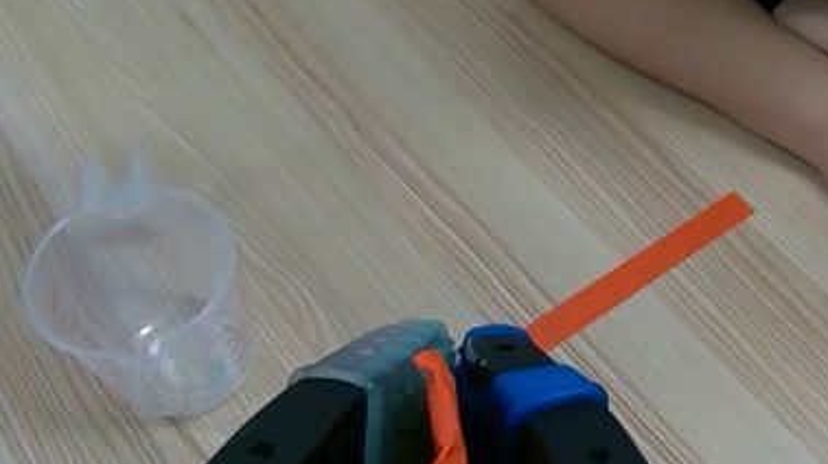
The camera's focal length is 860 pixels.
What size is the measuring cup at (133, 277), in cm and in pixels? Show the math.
Actual size ≈ 10.9 cm
Endpoints: (59, 221), (248, 364)
Apparent size = √((248 - 59)² + (364 - 221)²) = 237 px
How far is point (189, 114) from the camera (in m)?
0.546
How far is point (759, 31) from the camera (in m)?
0.512
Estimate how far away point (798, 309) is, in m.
0.485
